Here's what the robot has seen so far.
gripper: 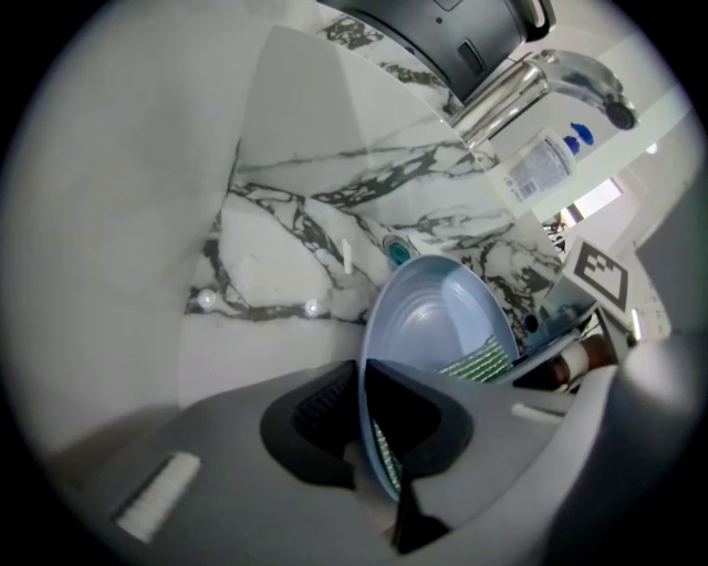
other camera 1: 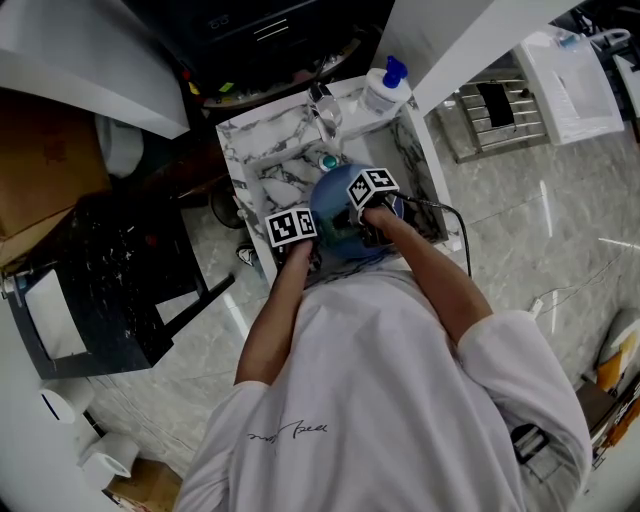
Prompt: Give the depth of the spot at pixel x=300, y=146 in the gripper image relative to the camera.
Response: Its depth is about 4.3 inches.

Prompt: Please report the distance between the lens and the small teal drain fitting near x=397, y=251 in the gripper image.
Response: Close to 8.0 inches.

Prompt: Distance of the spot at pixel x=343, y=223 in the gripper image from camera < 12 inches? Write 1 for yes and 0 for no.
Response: 1

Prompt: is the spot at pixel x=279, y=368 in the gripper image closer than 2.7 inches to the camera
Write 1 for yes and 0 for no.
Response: 0

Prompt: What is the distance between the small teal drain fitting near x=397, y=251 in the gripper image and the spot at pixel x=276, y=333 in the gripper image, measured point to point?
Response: Just about 6.4 inches.

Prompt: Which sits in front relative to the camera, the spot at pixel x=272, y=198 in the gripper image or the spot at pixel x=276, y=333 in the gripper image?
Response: The closer one is the spot at pixel x=276, y=333 in the gripper image.

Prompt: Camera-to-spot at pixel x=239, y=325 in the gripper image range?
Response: Roughly 3.3 inches.

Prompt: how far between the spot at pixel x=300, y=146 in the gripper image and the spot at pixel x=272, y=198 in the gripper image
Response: ~2.1 inches

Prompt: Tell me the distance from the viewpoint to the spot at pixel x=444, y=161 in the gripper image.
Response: Somewhere near 5.1 inches.

